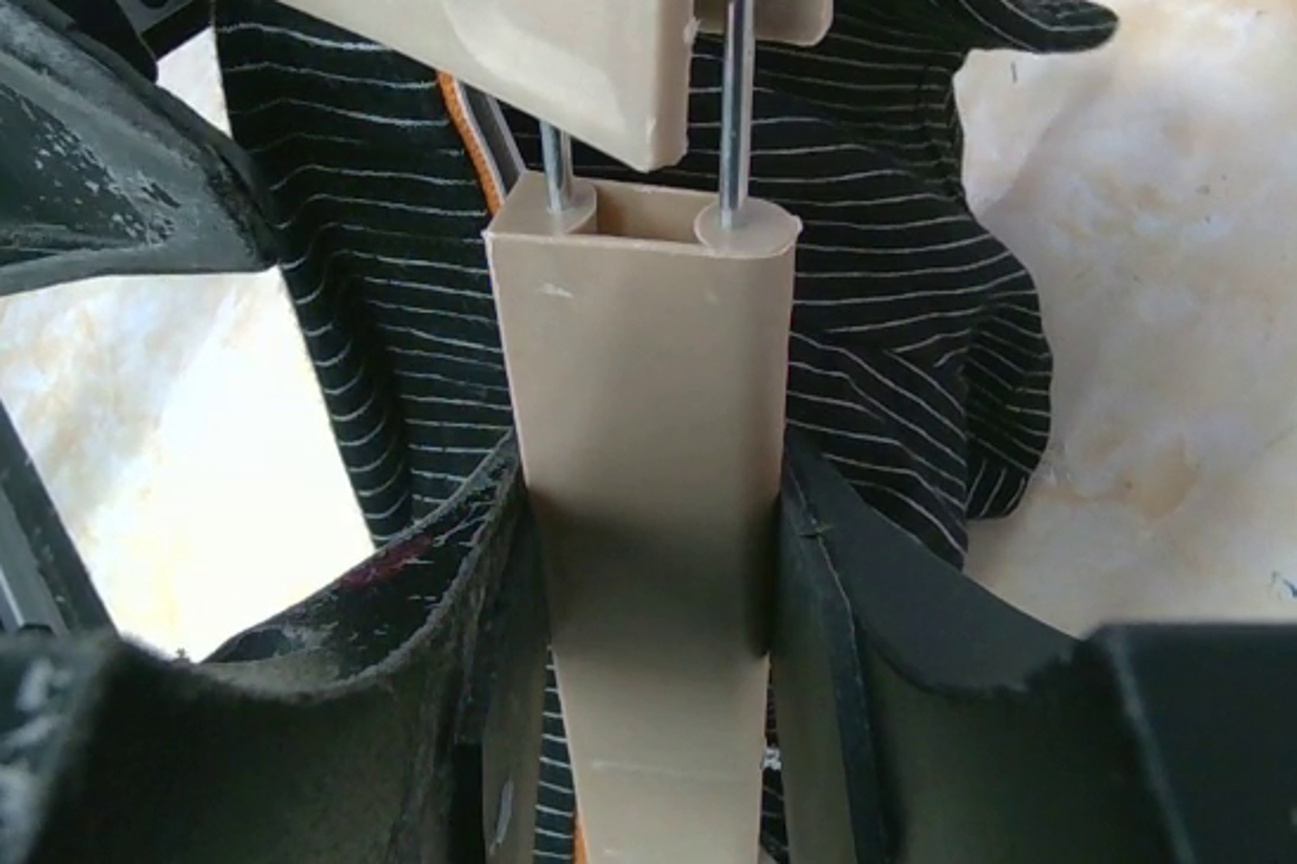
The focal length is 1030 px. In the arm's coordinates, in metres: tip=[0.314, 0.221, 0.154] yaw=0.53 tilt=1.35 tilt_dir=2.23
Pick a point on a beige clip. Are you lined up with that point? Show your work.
Beige clip: pixel (640, 292)
Spot straight below the gripper: (953, 595)
Error right in the image ≈ 0.025 m, after correcting for the viewing angle (in raw pixels, the point is left of the landing spot)
Error up in the image ≈ -0.002 m
Image right, in the arm's axes = (cos(yaw), sin(yaw)) = (cos(0.53), sin(0.53)) = (0.863, 0.506)
Image up, in the arm's axes = (-sin(yaw), cos(yaw)) = (-0.506, 0.863)
Move = error right * image right + error up * image up = 0.025 * (0.863, 0.506) + (-0.002) * (-0.506, 0.863) = (0.023, 0.011) m
New position = tip + move = (0.314, 0.221) + (0.023, 0.011) = (0.337, 0.232) m
Distance to move = sqrt(0.023^2 + 0.011^2) = 0.025 m
Lined up (within 0.02 m)? 0.025 >= 0.02, so no
